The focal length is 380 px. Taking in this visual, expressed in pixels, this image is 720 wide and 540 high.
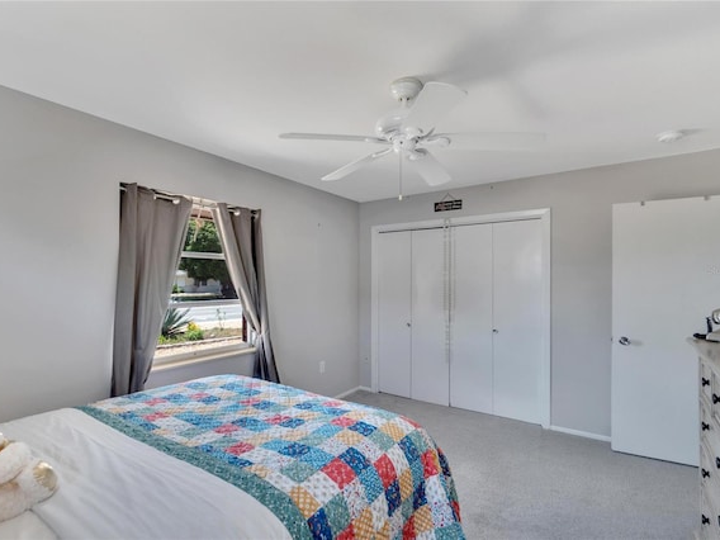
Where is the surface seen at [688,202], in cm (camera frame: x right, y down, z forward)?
(244, -50, 287)

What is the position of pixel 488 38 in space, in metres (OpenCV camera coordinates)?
(0.52, -0.94, 1.54)

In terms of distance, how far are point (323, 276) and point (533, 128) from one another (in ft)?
8.05

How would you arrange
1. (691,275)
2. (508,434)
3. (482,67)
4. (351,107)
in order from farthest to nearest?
(508,434) > (691,275) > (351,107) > (482,67)

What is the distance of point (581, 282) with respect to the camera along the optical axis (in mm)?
3391

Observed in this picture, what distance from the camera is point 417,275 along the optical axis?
4.34 metres

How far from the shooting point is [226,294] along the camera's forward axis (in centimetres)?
319

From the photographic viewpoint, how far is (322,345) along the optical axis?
13.4 ft

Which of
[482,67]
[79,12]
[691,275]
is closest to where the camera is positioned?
[79,12]

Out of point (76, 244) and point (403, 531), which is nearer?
point (403, 531)

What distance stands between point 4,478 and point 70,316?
1.39 meters

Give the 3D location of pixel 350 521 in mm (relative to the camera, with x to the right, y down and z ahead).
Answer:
(-34, 842, 1256)

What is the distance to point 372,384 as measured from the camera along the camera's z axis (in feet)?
15.1

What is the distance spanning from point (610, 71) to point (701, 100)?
738mm

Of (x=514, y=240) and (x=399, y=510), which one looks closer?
(x=399, y=510)

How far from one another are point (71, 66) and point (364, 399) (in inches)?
150

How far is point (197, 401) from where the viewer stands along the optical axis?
2025 mm

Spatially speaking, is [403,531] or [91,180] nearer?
[403,531]

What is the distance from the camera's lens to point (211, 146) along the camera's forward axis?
2722 millimetres

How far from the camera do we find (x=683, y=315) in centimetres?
288

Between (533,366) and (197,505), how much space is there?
333 centimetres

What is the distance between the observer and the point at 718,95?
2.04 meters

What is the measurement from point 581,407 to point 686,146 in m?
2.23
